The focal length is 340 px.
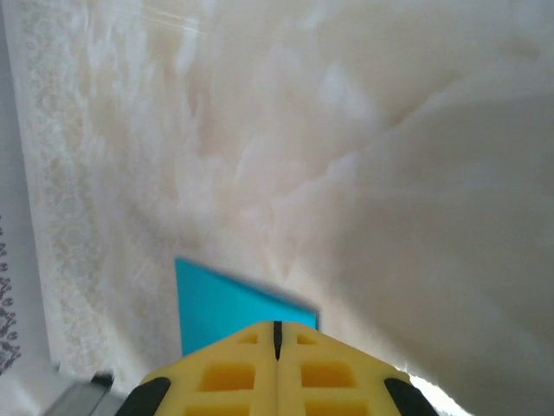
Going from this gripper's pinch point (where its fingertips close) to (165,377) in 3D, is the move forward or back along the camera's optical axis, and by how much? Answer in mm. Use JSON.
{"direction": "back", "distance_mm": 29}

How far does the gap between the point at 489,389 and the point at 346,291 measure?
0.134 feet

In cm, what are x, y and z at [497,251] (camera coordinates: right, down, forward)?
(4.7, 0.9, 7.2)

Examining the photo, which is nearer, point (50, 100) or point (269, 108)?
point (269, 108)

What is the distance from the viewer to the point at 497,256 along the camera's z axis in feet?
0.236

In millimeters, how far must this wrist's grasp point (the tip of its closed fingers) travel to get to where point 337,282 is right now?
25

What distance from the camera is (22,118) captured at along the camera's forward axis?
482mm

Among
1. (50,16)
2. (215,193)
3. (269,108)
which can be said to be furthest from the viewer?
(50,16)

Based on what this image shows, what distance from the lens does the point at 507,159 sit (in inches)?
2.69

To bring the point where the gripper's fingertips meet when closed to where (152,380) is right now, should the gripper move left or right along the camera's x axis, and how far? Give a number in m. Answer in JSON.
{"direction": "left", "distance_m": 0.024}

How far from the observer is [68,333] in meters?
0.419

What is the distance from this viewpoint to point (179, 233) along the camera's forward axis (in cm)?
17.4

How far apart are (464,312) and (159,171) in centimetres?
15.5

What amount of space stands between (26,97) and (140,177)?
361mm

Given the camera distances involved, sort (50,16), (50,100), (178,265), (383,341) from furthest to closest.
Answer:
1. (50,100)
2. (50,16)
3. (178,265)
4. (383,341)

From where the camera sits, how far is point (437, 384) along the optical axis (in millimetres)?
85

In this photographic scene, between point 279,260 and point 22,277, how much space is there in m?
0.615

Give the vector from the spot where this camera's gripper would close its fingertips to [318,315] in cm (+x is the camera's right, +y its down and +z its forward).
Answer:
(1.3, -0.2, 1.8)

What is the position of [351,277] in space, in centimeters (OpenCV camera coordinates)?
(2.2, 1.9, 10.0)

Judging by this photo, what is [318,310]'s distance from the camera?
111 mm

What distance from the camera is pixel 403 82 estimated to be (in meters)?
0.082

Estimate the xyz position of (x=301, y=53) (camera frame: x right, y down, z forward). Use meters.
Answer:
(0.007, -0.048, 0.103)

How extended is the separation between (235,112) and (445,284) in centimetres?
9.2

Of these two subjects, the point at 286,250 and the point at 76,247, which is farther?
the point at 76,247

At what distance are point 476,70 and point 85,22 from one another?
26.8 centimetres

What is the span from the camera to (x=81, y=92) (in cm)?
26.5

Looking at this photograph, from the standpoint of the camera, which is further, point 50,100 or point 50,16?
point 50,100
